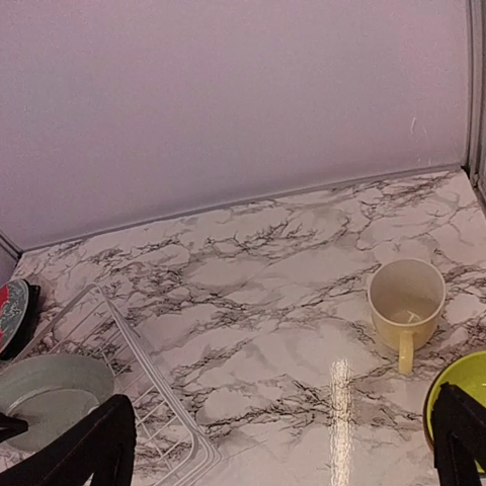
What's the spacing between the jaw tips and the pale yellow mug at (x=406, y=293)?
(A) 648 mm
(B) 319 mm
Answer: B
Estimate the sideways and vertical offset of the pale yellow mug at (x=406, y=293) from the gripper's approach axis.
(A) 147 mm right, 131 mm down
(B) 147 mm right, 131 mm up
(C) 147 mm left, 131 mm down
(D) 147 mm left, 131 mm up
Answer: A
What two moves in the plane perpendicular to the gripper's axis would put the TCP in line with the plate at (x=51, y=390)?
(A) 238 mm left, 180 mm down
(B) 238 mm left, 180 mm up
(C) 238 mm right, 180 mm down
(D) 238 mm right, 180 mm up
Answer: A
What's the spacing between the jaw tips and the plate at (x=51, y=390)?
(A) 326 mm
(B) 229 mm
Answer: A
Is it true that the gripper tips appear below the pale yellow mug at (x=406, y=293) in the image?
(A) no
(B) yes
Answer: B
